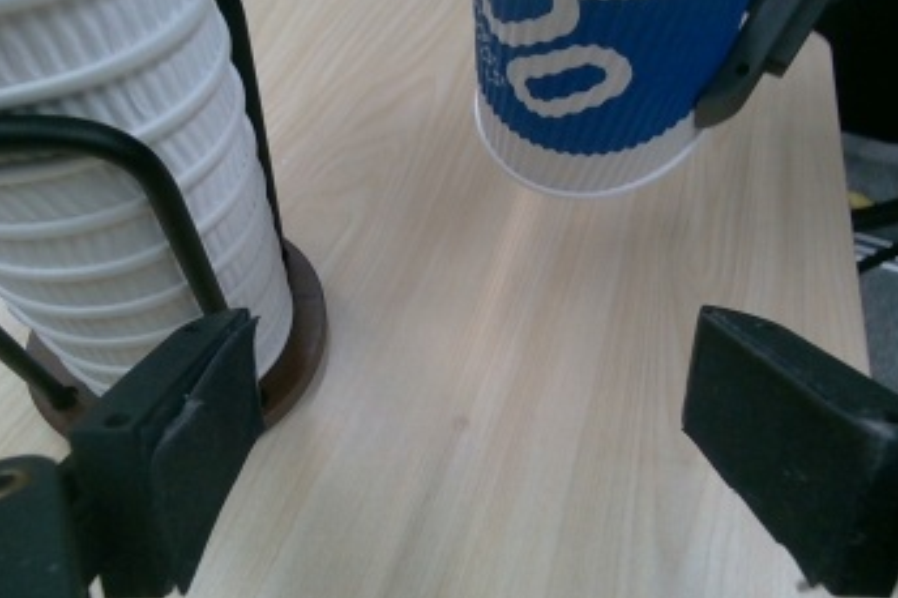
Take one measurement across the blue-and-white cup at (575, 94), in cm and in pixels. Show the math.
True size ~ 5.6 cm
Opposite edges: (479, 94), (698, 94)
Apparent size = 698 - 479 = 219 px
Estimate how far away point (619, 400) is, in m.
0.215
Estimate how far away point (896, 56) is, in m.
1.096
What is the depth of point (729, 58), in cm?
14.0
